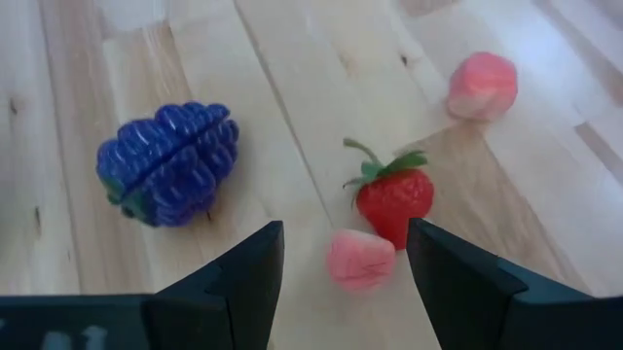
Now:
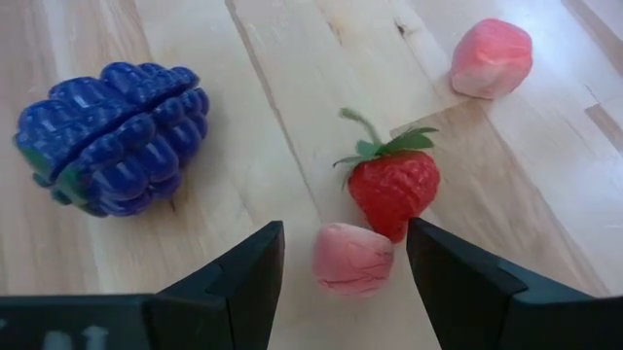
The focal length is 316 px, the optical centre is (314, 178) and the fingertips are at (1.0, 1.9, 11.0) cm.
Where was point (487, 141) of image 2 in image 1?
[481, 158]
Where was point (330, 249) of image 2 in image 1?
[339, 254]
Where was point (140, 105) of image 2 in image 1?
[186, 139]
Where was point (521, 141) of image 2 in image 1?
[512, 157]
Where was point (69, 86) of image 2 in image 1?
[134, 126]
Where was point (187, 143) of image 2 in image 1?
[221, 167]
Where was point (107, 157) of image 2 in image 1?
[163, 182]
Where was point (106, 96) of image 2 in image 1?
[160, 133]
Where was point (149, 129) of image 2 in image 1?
[193, 158]
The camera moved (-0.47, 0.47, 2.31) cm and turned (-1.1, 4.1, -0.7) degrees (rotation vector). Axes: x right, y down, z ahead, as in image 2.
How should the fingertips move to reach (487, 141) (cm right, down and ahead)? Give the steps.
Same point in image 1: (481, 158)
Lens distortion: small
Without the rotation = (481, 158) rotated by (1.1, -4.1, 0.7) degrees = (454, 155)
Shift in x = 454 − 487 = -33 px
Pixels from centre = 454 − 314 = 140 px
Depth = (focal length × move right − pixels from centre × move ahead) / shift = (316 × (-0.47) − 140 × 2.31) / (-33) = (-148.52 − 323.4) / (-33) = -471.92 / (-33) = 14.3 cm
Right of the camera = (x − centre x) × depth / focal length = (487 − 314) × 14.3 / 316 = 7.8 cm
Down from the camera = (y − centre y) × depth / focal length = (141 − 178) × 14.3 / 316 = -1.7 cm
Offset = (right, down, depth) − fingertips = (7.8, -1.7, 14.3) − (1.0, 1.9, 11.0) = (6.8, -3.6, 3.3) cm
Between the fingers? no
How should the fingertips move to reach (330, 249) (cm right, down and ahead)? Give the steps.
Same point in image 1: (339, 254)
Lens distortion: small
Without the rotation = (339, 254) rotated by (1.1, -4.1, 0.7) degrees = (315, 248)
Shift in x = 315 − 330 = -15 px
Pixels from centre = 315 − 314 = 1 px
Depth = (focal length × move right − pixels from centre × move ahead) / shift = (316 × (-0.47) − 1 × 2.31) / (-15) = (-148.52 − 2.31) / (-15) = -150.83 / (-15) = 10.1 cm
Right of the camera = (x − centre x) × depth / focal length = (330 − 314) × 10.1 / 316 = 0.5 cm
Down from the camera = (y − centre y) × depth / focal length = (249 − 178) × 10.1 / 316 = 2.3 cm
Offset = (right, down, depth) − fingertips = (0.5, 2.3, 10.1) − (1.0, 1.9, 11.0) = (-0.5, 0.4, -0.9) cm
Between the fingers? yes
